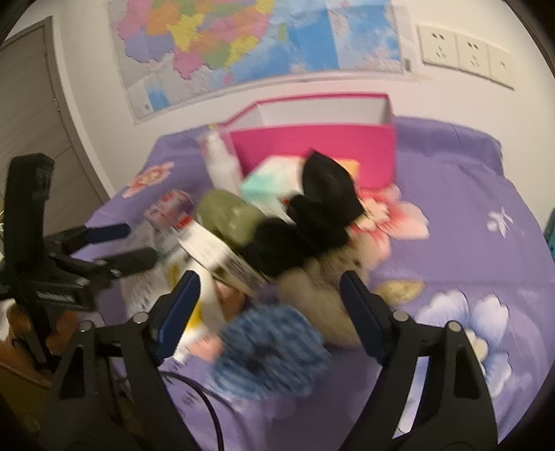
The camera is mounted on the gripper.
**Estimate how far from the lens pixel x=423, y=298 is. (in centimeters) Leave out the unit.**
14.6

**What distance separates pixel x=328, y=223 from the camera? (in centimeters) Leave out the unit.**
15.7

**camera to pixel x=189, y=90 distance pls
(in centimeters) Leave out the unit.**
49.5

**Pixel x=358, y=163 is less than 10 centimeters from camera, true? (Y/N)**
N

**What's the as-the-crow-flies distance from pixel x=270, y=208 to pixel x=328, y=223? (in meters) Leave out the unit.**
0.089

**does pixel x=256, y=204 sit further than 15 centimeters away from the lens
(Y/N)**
Y

